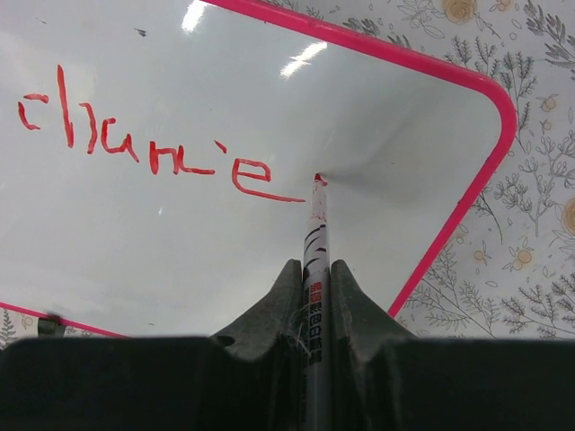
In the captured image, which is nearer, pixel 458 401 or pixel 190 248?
pixel 458 401

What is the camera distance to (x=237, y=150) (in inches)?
7.62

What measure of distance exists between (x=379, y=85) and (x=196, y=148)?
3.70 inches

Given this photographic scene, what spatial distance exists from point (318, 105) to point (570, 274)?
314mm

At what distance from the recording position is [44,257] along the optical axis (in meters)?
0.28

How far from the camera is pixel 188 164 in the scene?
204 mm

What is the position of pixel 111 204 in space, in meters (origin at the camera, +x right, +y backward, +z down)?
(-0.100, -0.231, -0.006)

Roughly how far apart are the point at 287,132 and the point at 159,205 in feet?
0.29

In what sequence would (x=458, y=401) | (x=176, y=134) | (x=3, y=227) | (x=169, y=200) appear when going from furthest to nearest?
1. (x=3, y=227)
2. (x=169, y=200)
3. (x=176, y=134)
4. (x=458, y=401)

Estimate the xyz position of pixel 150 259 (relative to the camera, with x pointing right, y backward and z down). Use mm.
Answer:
(-87, -256, 29)

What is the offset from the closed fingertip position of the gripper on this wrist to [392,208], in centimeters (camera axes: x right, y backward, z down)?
(4.2, -4.7, -2.3)

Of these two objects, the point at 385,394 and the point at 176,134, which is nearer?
the point at 385,394

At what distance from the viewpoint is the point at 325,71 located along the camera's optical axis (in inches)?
6.34

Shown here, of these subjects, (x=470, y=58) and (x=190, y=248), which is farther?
(x=470, y=58)

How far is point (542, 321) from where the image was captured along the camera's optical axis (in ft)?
1.11

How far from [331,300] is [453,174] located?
105 millimetres

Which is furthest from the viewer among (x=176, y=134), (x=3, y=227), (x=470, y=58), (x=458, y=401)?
(x=470, y=58)

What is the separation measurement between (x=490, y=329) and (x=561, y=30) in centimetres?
28.0

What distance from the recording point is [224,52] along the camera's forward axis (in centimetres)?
16.5

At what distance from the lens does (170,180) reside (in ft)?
0.70

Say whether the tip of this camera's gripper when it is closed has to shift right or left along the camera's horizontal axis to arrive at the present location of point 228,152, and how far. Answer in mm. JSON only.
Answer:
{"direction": "left", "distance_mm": 40}

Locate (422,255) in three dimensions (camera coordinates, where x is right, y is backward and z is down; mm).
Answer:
(75, -210, 22)

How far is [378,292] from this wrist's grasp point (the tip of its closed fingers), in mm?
103

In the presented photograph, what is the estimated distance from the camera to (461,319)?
0.34m

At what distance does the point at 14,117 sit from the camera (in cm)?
20.7

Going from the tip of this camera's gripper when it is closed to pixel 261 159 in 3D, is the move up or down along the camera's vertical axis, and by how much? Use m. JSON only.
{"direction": "up", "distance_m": 0.048}
